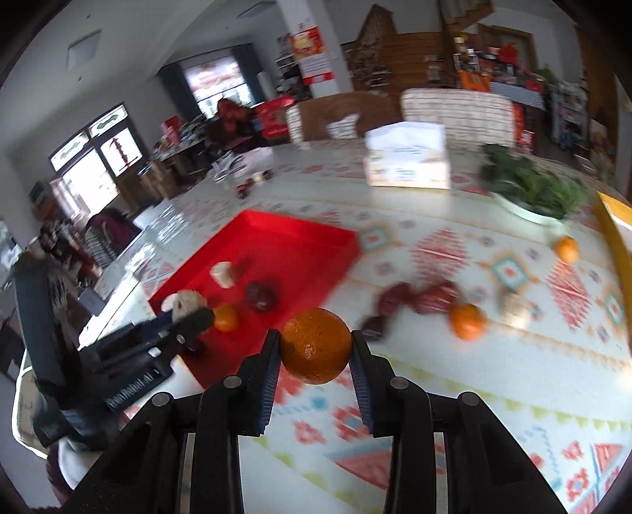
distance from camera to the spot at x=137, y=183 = 380.1 cm
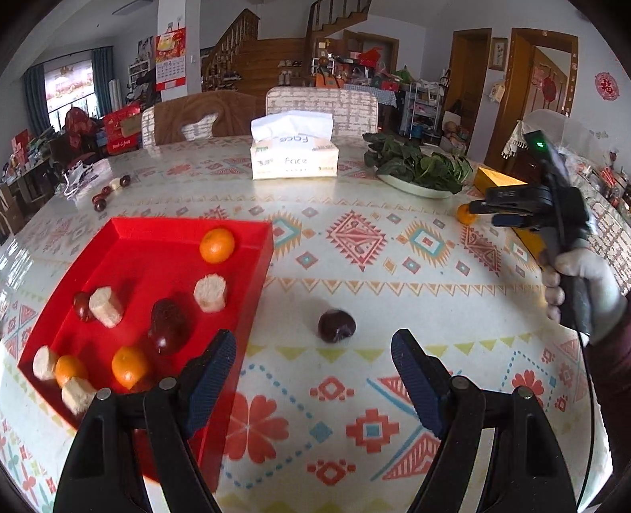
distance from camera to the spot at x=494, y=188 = 21.8 cm
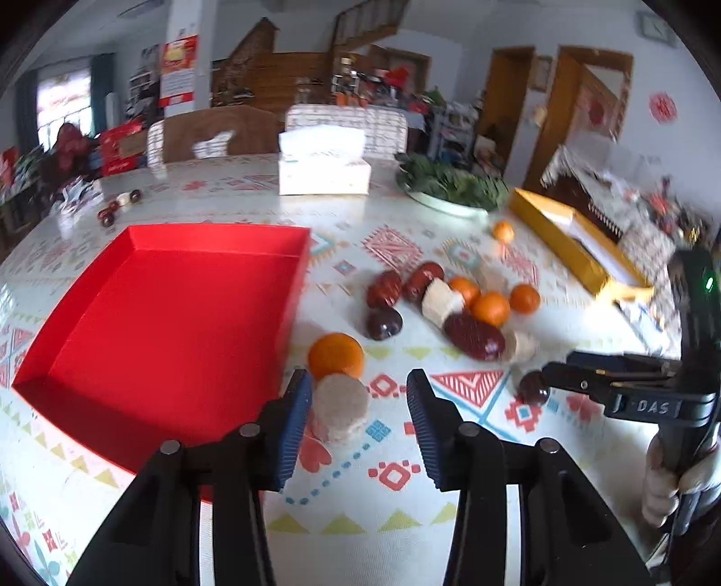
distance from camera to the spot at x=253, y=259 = 26.3 cm
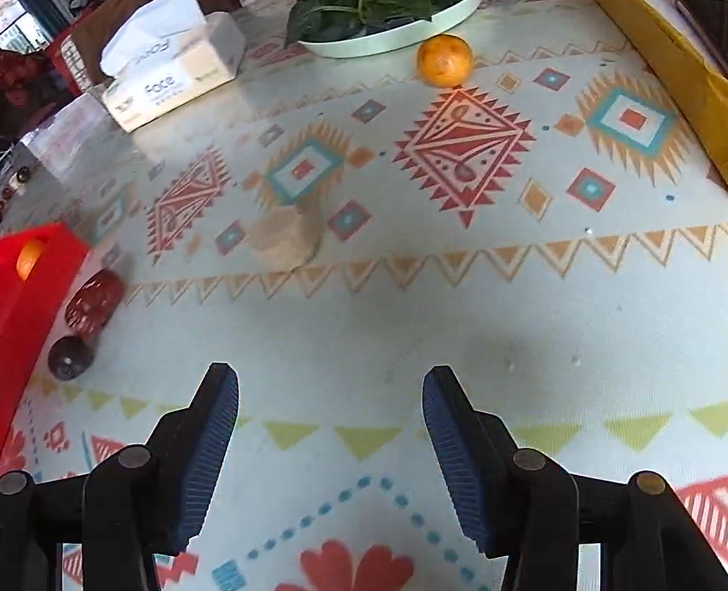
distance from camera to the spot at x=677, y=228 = 14.1 cm
